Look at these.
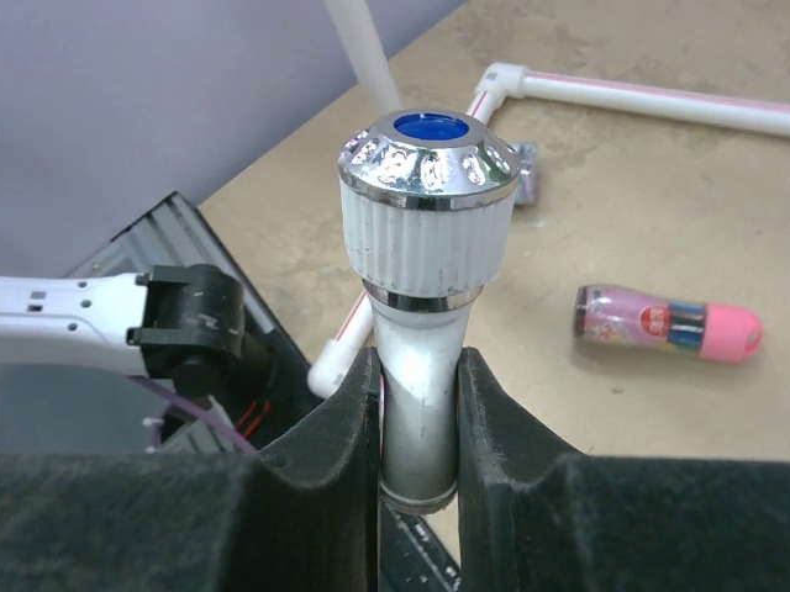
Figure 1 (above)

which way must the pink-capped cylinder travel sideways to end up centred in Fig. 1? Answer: Left.
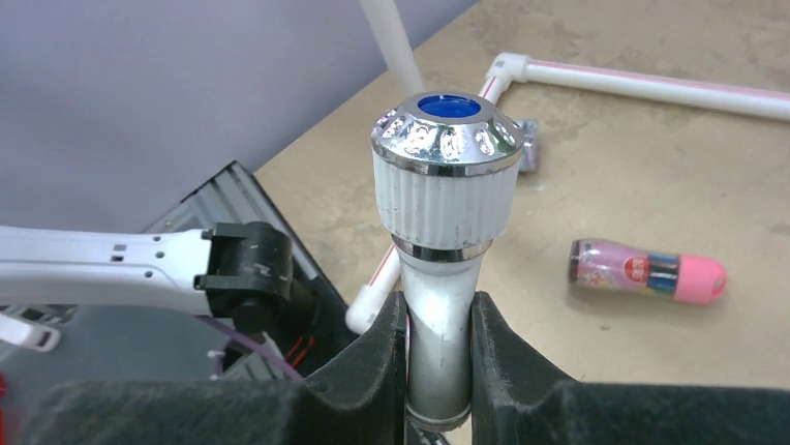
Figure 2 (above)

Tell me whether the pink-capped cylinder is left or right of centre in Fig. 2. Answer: Right.
